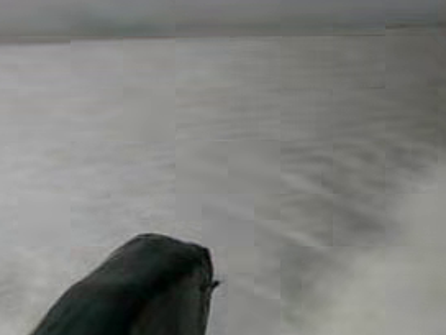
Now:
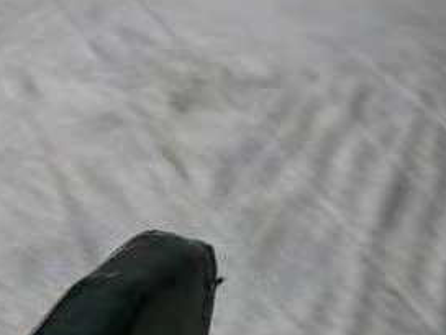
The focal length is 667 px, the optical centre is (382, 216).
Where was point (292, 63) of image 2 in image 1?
out of view
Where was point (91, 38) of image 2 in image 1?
out of view
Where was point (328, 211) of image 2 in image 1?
out of view
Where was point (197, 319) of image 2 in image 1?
on the gripper
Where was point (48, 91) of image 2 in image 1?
out of view
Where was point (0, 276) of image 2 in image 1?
out of view
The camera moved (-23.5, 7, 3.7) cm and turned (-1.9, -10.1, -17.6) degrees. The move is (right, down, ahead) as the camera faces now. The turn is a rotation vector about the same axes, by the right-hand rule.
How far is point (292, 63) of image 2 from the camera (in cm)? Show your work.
Same point in image 1: out of view, so can't triangulate
Estimated depth ≈ 76.5 cm
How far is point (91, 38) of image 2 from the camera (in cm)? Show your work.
Same point in image 1: out of view, so can't triangulate
Estimated depth ≈ 74.6 cm
